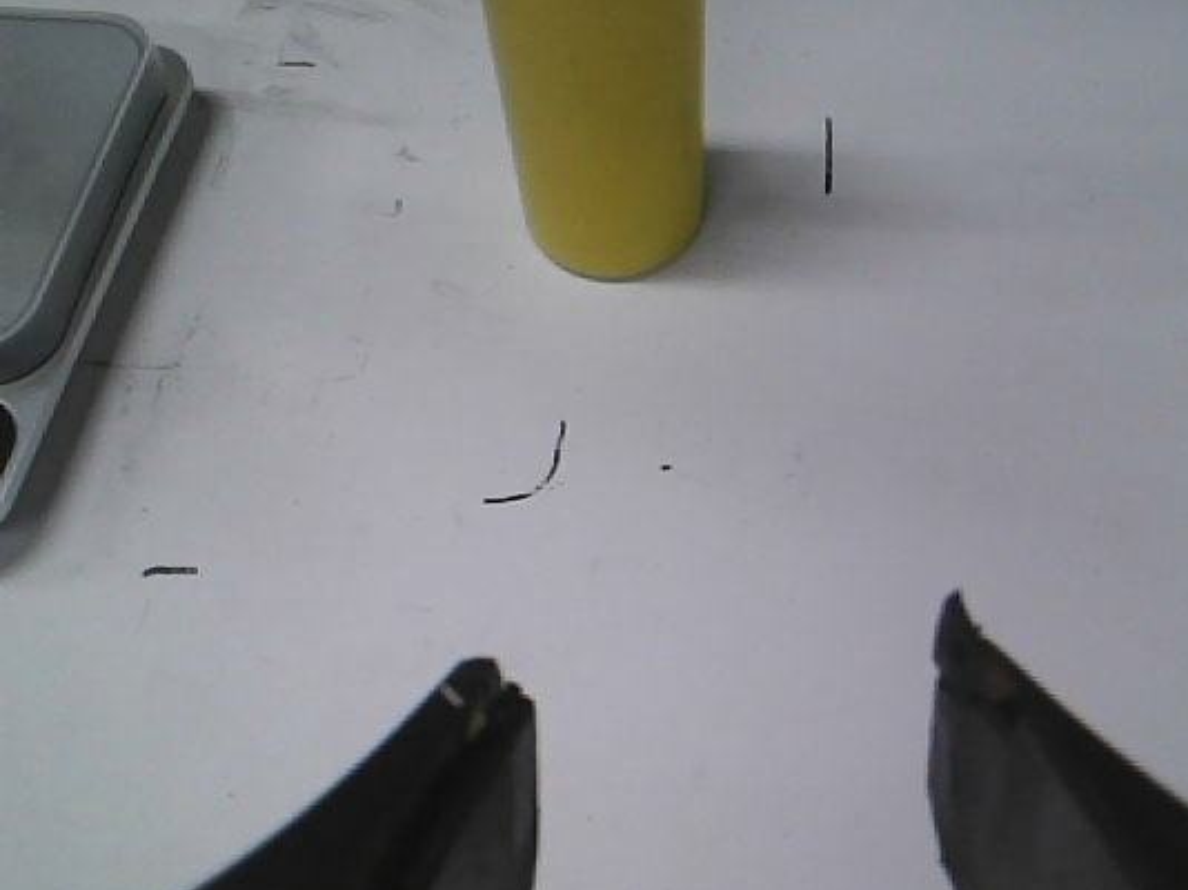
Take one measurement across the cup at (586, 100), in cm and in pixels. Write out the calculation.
True span: about 5.8 cm
Opposite edges: (503, 100), (701, 100)
Apparent span = 701 - 503 = 198 px
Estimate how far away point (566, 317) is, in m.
0.371
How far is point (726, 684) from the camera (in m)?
0.307
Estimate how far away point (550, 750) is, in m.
0.298
